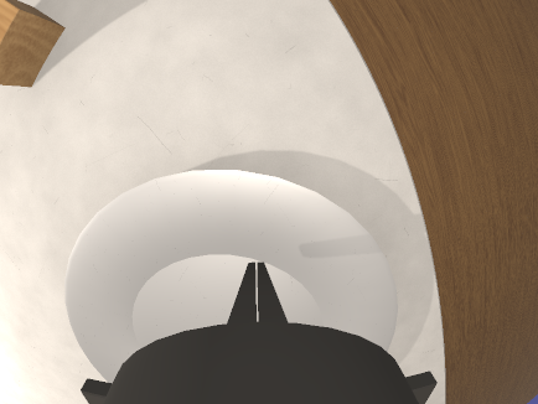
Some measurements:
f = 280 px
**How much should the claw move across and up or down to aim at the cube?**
left by 5.4in / up by 5.4in

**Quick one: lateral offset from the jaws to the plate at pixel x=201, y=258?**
left by 1.3in

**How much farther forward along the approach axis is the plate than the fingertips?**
0.7in

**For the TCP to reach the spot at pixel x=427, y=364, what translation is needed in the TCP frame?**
right by 6.7in / down by 5.2in / forward by 0.9in

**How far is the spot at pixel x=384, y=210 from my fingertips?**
3.5in

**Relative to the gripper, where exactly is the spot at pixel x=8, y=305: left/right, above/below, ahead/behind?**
left by 9.8in / down by 2.7in / forward by 0.9in

